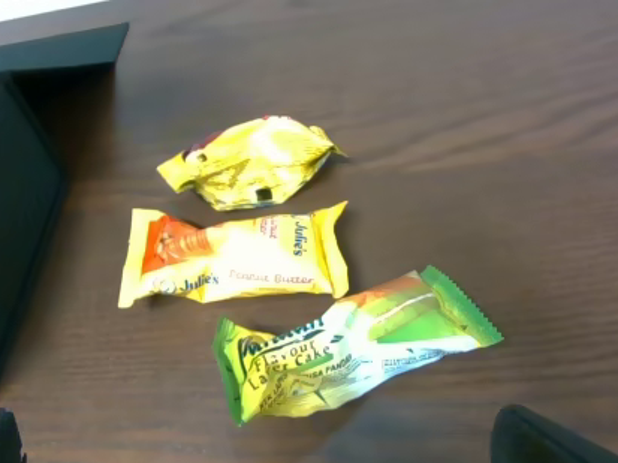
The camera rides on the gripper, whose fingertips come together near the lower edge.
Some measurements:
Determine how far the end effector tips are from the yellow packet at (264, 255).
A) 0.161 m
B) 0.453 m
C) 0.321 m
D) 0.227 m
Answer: A
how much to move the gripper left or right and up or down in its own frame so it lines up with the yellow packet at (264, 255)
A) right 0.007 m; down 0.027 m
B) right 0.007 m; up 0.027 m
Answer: A
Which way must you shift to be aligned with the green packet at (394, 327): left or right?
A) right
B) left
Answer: A
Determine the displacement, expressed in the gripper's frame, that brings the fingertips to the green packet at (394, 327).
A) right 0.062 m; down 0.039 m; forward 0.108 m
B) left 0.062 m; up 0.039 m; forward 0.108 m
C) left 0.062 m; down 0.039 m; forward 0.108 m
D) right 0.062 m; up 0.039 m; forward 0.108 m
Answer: A
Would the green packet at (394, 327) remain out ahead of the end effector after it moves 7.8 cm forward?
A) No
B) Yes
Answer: B
